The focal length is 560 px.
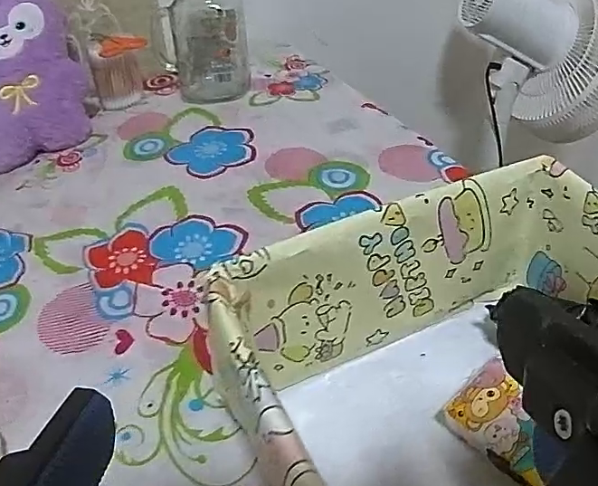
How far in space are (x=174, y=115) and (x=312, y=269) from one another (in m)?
0.39

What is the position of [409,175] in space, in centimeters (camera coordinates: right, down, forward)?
(9.0, -5.6, 44.9)

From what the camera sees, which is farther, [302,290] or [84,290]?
[84,290]

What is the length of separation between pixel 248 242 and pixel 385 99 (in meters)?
0.55

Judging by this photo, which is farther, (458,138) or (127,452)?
(458,138)

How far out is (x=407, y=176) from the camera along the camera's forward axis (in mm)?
446

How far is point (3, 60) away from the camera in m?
0.48

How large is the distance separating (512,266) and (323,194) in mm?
175

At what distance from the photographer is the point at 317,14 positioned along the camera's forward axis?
28.61 inches

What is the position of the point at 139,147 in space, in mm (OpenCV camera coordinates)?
(-155, -93, 521)

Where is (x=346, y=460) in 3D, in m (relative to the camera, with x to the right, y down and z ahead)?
(0.022, 0.103, 0.250)

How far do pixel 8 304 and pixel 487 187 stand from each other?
326mm

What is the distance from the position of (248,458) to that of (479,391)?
11.7cm

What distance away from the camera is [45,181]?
0.49m

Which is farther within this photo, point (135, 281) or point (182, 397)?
point (135, 281)

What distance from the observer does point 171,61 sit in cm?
67.2

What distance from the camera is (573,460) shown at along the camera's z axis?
2.40 inches

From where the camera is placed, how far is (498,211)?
0.900 feet

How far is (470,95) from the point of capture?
36.72 inches

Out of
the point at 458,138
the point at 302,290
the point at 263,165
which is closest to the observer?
the point at 302,290

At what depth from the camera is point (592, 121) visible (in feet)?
2.23

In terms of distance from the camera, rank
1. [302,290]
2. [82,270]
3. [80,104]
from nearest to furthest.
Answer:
[302,290] < [82,270] < [80,104]

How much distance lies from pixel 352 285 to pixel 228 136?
30.7 centimetres
